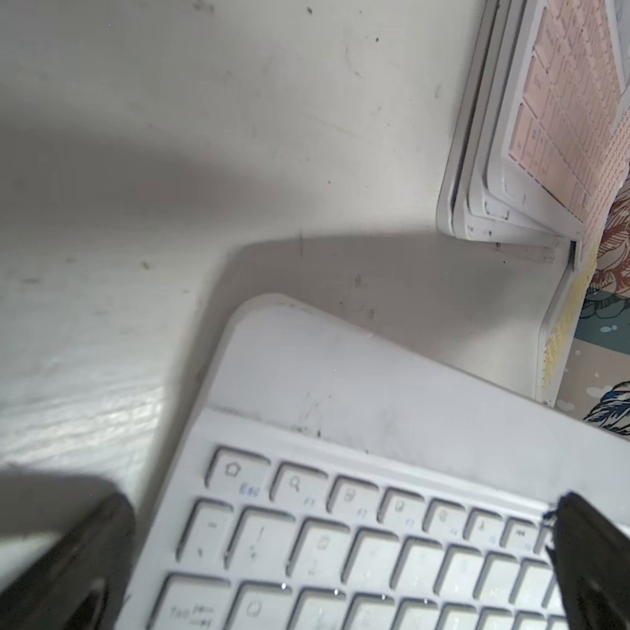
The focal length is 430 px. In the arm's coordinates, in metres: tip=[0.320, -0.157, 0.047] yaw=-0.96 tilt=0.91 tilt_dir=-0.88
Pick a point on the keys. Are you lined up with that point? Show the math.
Keys: at (360, 557)
Where the gripper would land if it went straight down: (314, 494)
Gap right in the picture ≈ 0.008 m
Gap up in the picture ≈ -0.022 m
Picture right, in the arm's axes = (cos(yaw), sin(yaw)) = (cos(-0.96), sin(-0.96)) = (0.574, -0.819)
Picture up, in the arm's axes = (-sin(yaw), cos(yaw)) = (0.819, 0.574)
Move = gap right × picture right + gap up × picture up = 0.008 × (0.574, -0.819) + (-0.022) × (0.819, 0.574) = (-0.013, -0.019) m
Target = tip + move = (0.320, -0.157) + (-0.013, -0.019) = (0.307, -0.176) m
Length of the move = √((-0.013)² + (-0.019)²) = 0.023 m
Lined up (within 0.02 m)? 0.023 ≥ 0.02, so no
